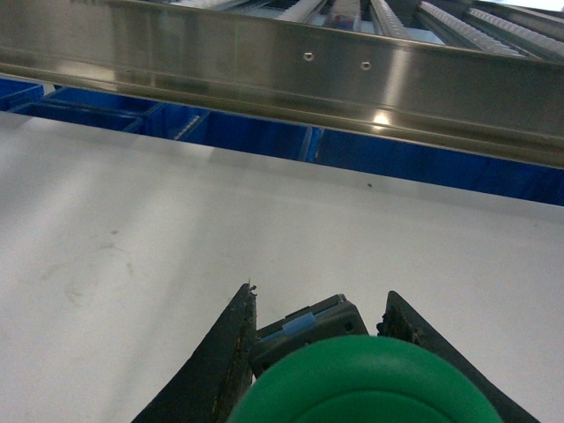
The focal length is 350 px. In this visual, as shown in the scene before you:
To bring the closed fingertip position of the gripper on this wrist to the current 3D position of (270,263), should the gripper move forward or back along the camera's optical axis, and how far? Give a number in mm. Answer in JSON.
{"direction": "forward", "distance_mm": 255}

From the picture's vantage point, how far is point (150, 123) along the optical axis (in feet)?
3.535

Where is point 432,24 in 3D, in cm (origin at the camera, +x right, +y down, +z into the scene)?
(34.9, -47.5, 85.1)

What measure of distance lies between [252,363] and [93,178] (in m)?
0.380

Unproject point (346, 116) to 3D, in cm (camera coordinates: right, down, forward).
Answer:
(6.2, -11.0, 38.1)

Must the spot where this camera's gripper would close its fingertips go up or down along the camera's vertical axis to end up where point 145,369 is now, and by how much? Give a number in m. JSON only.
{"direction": "down", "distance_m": 0.096}

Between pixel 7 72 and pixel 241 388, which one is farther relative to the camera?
pixel 7 72

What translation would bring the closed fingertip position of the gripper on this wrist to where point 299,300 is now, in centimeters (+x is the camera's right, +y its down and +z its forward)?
(0.0, 5.4, 22.8)

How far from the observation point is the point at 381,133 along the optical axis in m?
0.378

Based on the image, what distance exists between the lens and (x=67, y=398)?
0.830ft

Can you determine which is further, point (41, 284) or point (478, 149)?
point (478, 149)

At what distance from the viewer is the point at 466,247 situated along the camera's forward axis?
15.51 inches

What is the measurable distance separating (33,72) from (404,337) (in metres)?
0.495

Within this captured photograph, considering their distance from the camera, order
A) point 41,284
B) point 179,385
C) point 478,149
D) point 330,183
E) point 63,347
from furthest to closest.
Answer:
point 330,183 → point 478,149 → point 41,284 → point 63,347 → point 179,385

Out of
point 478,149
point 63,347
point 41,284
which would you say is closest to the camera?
point 63,347

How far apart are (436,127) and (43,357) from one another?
415mm

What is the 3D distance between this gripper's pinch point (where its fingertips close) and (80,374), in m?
0.255

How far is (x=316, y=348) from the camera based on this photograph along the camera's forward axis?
0.062 metres

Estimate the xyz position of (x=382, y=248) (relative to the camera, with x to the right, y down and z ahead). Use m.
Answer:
(0.102, 0.034, 0.381)

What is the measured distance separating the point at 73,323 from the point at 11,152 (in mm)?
284

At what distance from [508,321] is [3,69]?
610mm

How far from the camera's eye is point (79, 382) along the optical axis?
261 mm

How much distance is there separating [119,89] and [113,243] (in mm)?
180

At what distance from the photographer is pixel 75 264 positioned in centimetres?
33.5

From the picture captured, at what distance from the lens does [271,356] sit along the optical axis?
0.084 meters

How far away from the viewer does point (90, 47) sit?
366mm

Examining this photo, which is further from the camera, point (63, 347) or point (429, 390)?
point (63, 347)
